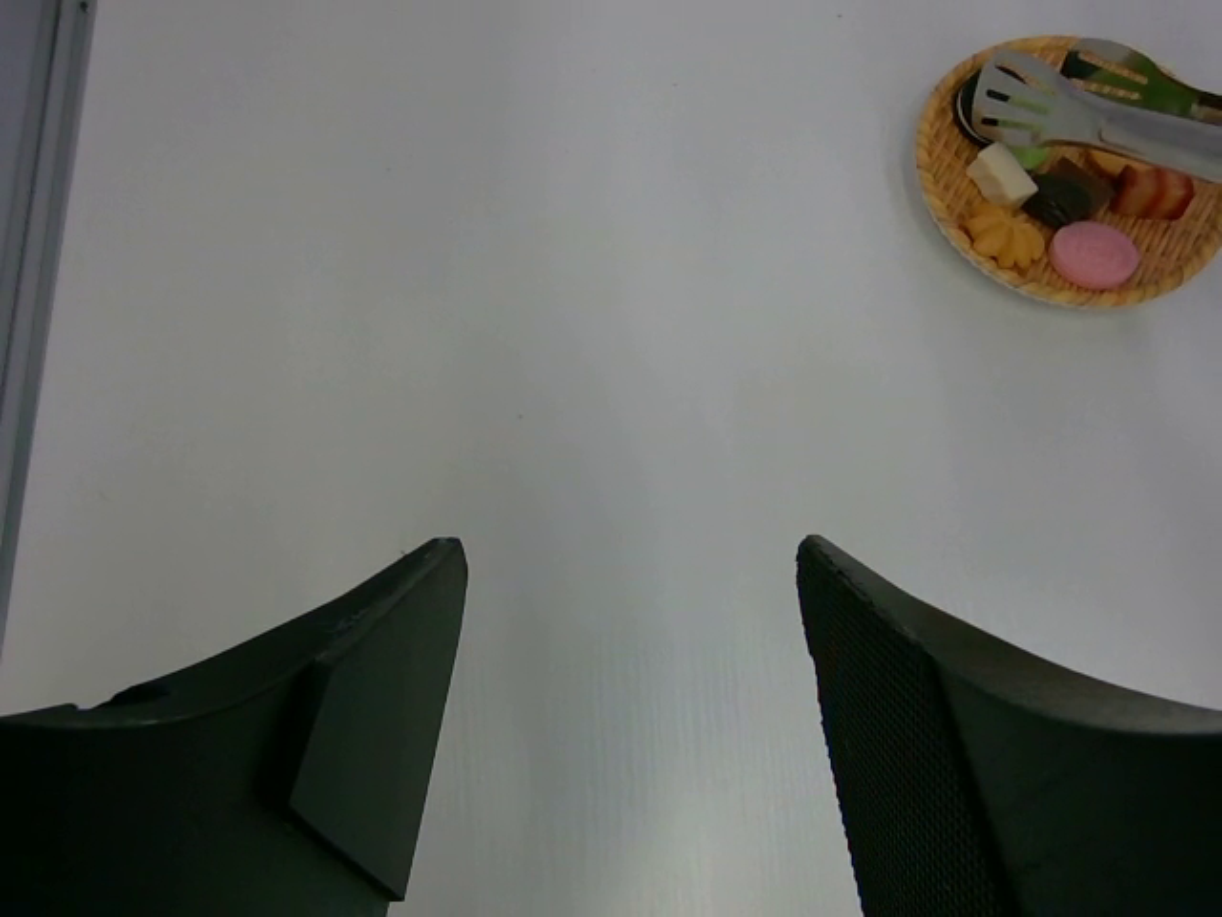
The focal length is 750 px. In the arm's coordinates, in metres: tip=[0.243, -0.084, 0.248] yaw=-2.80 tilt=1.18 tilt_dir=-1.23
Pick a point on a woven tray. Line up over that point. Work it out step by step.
Woven tray: pixel (1180, 247)
Spot straight below the gripper: (628, 642)
Offset right in the image ≈ 0.303 m
Offset up in the image ≈ 0.207 m
Image right, in the arm's axes = (cos(yaw), sin(yaw)) = (cos(-2.80), sin(-2.80)) = (-0.942, -0.335)
Image up, in the arm's axes = (-sin(yaw), cos(yaw)) = (0.335, -0.942)
Move = offset right × image right + offset up × image up = 0.303 × (-0.942, -0.335) + 0.207 × (0.335, -0.942) = (-0.216, -0.296) m
Target = tip + move = (0.243, -0.084) + (-0.216, -0.296) = (0.027, -0.380) m
Length of the move = √((-0.216)² + (-0.296)²) = 0.366 m
Lined up before moving (within 0.02 m)? 0.366 ≥ 0.02, so no
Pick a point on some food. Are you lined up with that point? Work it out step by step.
Food: pixel (1003, 234)
Spot straight below the gripper: (628, 642)
Offset right in the image ≈ 0.198 m
Offset up in the image ≈ 0.205 m
Image right, in the arm's axes = (cos(yaw), sin(yaw)) = (cos(-2.80), sin(-2.80)) = (-0.942, -0.335)
Image up, in the arm's axes = (-sin(yaw), cos(yaw)) = (0.335, -0.942)
Move = offset right × image right + offset up × image up = 0.198 × (-0.942, -0.335) + 0.205 × (0.335, -0.942) = (-0.118, -0.259) m
Target = tip + move = (0.243, -0.084) + (-0.118, -0.259) = (0.125, -0.343) m
Length of the move = √((-0.118)² + (-0.259)²) = 0.285 m
Lined up (within 0.02 m)? 0.285 ≥ 0.02, so no
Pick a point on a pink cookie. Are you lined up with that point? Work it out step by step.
Pink cookie: pixel (1093, 256)
Spot straight below the gripper: (628, 642)
Offset right in the image ≈ 0.251 m
Offset up in the image ≈ 0.198 m
Image right, in the arm's axes = (cos(yaw), sin(yaw)) = (cos(-2.80), sin(-2.80)) = (-0.942, -0.335)
Image up, in the arm's axes = (-sin(yaw), cos(yaw)) = (0.335, -0.942)
Move = offset right × image right + offset up × image up = 0.251 × (-0.942, -0.335) + 0.198 × (0.335, -0.942) = (-0.170, -0.271) m
Target = tip + move = (0.243, -0.084) + (-0.170, -0.271) = (0.073, -0.355) m
Length of the move = √((-0.170)² + (-0.271)²) = 0.320 m
Lined up (within 0.02 m)? 0.320 ≥ 0.02, so no
